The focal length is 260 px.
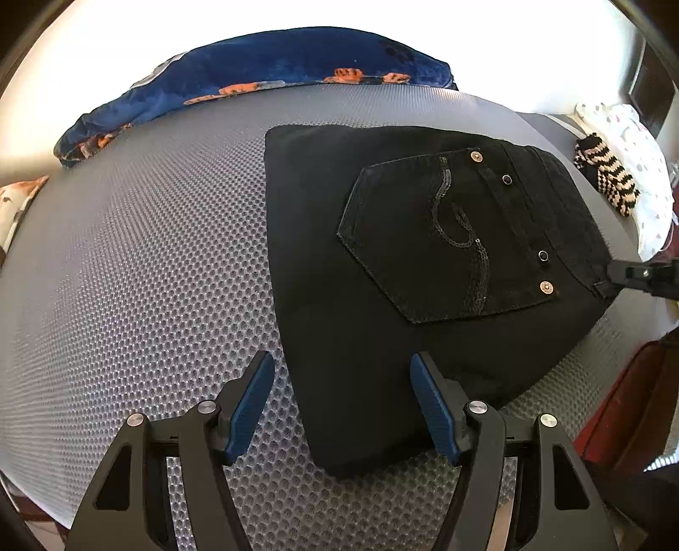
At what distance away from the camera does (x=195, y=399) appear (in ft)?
0.40

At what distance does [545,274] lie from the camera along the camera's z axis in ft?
0.45

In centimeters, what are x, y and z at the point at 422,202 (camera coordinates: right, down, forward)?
(5.3, -5.3, 15.4)

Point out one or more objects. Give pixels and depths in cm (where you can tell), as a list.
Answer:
- white pillow (641, 140)
- black-and-cream striped sock (611, 178)
- grey honeycomb mat (127, 254): 16.7 cm

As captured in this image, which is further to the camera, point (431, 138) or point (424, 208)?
point (431, 138)

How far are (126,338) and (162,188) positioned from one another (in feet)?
0.52

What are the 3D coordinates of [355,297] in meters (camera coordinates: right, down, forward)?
(0.009, 0.006, 0.134)

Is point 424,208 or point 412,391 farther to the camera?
point 424,208

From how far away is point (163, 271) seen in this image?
161mm

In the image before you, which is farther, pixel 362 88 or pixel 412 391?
pixel 362 88

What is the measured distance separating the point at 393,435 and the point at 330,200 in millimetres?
134

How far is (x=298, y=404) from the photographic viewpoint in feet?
0.37

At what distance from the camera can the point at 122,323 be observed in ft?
0.45

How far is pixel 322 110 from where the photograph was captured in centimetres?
29.4

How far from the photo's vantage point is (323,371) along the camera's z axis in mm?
119

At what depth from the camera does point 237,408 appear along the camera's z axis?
0.243 ft

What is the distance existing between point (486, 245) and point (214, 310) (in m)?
0.17

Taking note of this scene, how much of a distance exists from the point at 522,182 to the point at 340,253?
16.7cm
